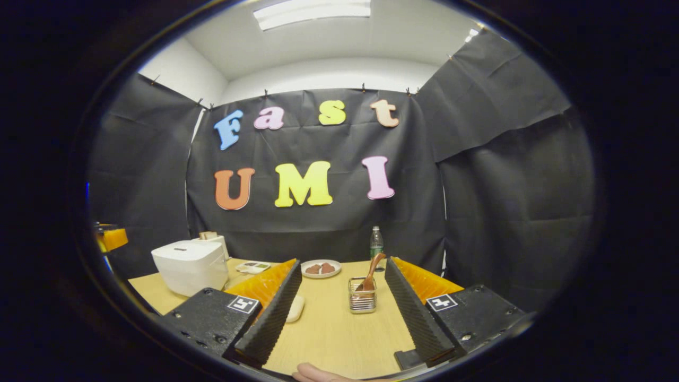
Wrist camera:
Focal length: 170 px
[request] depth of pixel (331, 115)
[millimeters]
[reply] Approx. 1122 millimeters
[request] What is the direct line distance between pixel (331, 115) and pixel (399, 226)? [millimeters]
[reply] Approx. 980 millimeters
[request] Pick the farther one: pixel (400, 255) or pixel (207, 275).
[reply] Pixel (400, 255)
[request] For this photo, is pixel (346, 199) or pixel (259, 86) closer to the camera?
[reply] Pixel (346, 199)
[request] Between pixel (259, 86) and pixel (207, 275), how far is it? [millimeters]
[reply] Approx. 1950 millimeters
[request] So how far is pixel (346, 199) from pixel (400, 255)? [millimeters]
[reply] Approx. 533 millimeters
